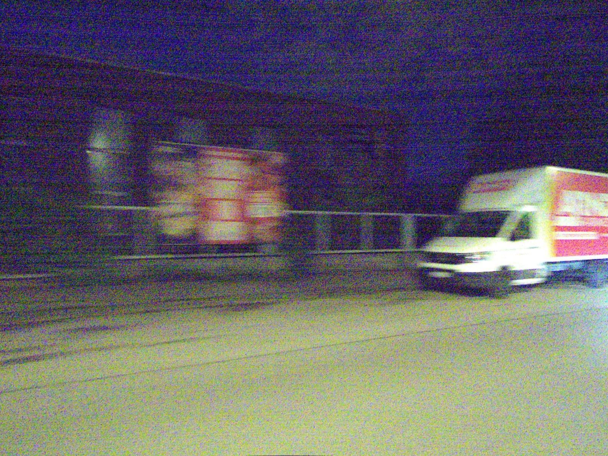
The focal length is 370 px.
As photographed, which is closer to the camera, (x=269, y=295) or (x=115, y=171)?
(x=269, y=295)

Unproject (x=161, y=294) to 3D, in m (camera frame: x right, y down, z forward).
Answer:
(-2.88, 1.30, 7.46)

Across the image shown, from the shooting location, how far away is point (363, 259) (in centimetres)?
1245

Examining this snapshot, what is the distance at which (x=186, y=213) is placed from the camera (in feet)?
32.3

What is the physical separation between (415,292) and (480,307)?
192cm

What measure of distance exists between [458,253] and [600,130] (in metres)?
10.5

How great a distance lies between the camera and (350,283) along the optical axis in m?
9.61

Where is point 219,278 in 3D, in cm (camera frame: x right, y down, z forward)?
(-215, 123, 937)

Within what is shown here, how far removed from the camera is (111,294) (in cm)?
724

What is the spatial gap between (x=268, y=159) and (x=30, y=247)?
6160 millimetres

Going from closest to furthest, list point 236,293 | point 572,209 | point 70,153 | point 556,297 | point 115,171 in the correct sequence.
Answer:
point 236,293, point 556,297, point 572,209, point 70,153, point 115,171

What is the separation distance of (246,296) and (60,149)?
35.6ft

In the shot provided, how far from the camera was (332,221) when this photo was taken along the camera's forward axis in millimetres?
19408

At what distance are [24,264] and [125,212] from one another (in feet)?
22.7

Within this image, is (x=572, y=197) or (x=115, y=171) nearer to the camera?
(x=572, y=197)

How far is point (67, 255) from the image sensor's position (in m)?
8.33

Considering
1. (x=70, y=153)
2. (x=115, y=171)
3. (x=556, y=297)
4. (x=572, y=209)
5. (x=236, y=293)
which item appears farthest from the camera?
(x=115, y=171)

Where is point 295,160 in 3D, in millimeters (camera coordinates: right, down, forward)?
(-411, -3153, 18364)

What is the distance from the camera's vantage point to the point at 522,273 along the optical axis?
949 cm

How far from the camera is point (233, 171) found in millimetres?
10406

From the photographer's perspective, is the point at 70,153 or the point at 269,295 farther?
the point at 70,153

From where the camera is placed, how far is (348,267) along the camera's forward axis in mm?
12131

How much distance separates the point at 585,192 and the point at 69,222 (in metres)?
13.5
